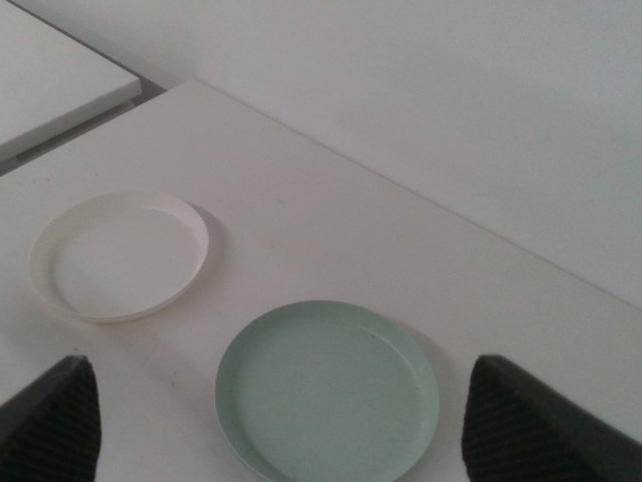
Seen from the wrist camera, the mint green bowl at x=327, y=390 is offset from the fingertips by 6.0 cm to the right.
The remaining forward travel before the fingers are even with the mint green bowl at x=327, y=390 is 35.2 cm.
